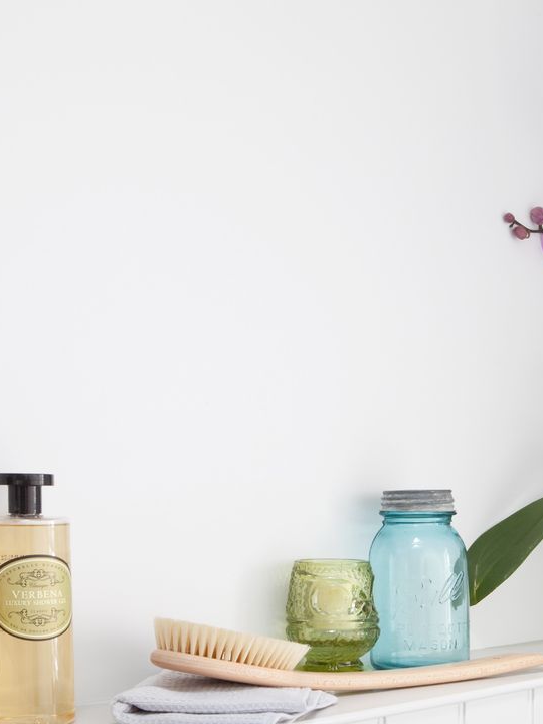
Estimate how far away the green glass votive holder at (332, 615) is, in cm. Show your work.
Edges: (332, 558), (332, 672)
True size ≈ 10.2 cm
Size in the image = 672 - 558 = 114 px
Focal length ≈ 1110 px
Depth = focal length * true size / size in the image = 1110 * 10.2 / 114 = 99.3 cm
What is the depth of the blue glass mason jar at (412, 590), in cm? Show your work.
Edges: (416, 489), (420, 666)
True size ≈ 17.2 cm
Size in the image = sqrt((420 - 416)^2 + (666 - 489)^2) = 177 px
Depth = focal length * true size / size in the image = 1110 * 17.2 / 177 = 107.9 cm
